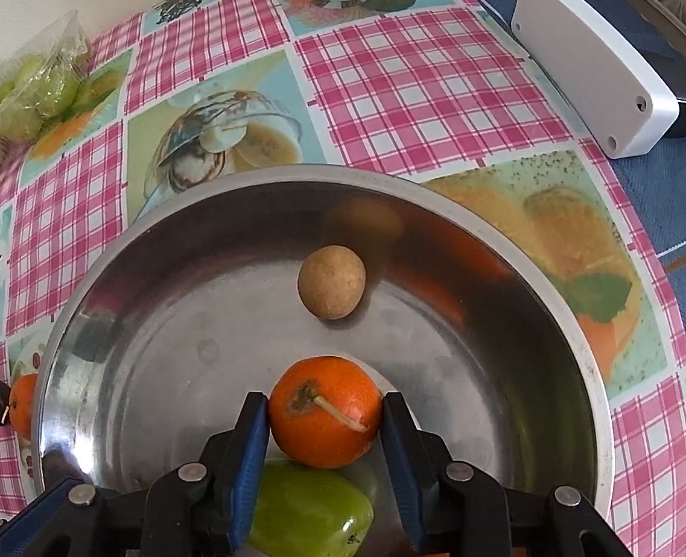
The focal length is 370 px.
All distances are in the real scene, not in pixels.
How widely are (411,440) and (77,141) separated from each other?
28.7 cm

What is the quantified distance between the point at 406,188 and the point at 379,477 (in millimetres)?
105

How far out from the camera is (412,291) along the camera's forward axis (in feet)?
0.455

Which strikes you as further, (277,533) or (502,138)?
(502,138)

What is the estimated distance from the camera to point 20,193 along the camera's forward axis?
211mm

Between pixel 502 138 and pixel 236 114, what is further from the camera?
pixel 236 114

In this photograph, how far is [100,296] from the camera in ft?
0.442

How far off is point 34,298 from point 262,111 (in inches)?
7.26

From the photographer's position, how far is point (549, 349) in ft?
0.344

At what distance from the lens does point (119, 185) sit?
18.7cm

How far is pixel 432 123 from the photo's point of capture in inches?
6.59

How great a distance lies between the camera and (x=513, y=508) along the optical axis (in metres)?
0.066

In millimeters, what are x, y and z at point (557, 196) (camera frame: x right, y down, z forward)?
(99, -39, 147)

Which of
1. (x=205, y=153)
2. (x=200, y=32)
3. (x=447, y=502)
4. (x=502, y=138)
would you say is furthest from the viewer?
(x=200, y=32)

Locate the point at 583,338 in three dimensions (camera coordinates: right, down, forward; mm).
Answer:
(76, 17, 98)

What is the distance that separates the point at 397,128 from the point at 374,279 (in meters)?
0.079

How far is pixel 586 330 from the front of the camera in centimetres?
12.8

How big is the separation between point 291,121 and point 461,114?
0.087m

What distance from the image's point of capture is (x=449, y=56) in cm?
18.0

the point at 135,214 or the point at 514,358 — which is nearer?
the point at 514,358

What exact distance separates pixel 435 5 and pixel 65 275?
0.965 feet

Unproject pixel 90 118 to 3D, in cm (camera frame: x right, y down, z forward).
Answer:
(-19.0, -12.8, 21.6)

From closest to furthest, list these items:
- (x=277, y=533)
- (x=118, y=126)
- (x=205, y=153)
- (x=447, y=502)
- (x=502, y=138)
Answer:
(x=447, y=502), (x=277, y=533), (x=502, y=138), (x=205, y=153), (x=118, y=126)
